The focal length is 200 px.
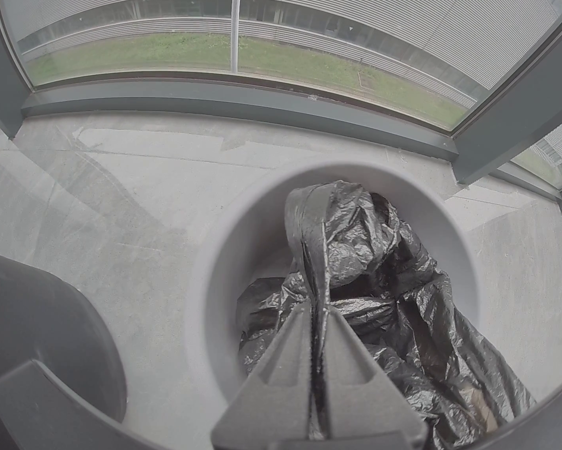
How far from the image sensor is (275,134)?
0.416m

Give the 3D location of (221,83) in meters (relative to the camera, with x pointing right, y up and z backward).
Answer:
(-0.142, 0.306, -0.387)

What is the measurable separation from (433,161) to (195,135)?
62.2 cm

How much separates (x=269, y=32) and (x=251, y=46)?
4.6 centimetres

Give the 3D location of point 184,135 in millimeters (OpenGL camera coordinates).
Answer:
(-206, 178, -389)

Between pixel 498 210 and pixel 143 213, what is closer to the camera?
pixel 143 213

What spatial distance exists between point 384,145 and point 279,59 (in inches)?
12.76

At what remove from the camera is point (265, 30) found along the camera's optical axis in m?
0.292

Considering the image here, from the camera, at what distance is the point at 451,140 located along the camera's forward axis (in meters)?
0.457

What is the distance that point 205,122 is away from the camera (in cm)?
40.4

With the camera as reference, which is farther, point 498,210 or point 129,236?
point 498,210

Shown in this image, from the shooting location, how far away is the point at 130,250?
32.0 cm

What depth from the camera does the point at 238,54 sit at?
0.334 m

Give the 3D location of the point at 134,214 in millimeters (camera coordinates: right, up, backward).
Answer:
(-266, 12, -336)

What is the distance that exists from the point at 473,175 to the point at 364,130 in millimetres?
358

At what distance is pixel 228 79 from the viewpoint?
0.386 metres

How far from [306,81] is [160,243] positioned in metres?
0.436

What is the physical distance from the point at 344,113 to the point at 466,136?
387 mm

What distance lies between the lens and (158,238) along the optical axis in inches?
13.08

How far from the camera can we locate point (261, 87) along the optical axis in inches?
15.66
